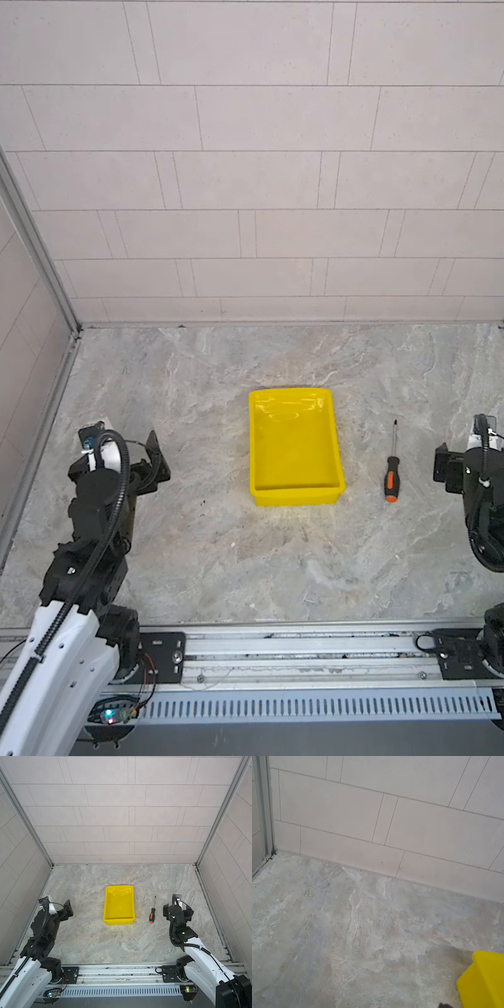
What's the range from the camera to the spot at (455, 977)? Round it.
~36 centimeters
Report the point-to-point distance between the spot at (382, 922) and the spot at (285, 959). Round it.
~20 centimeters
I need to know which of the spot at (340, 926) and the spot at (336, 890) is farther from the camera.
the spot at (336, 890)
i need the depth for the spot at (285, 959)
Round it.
~29 centimeters
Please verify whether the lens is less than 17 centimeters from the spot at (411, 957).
no
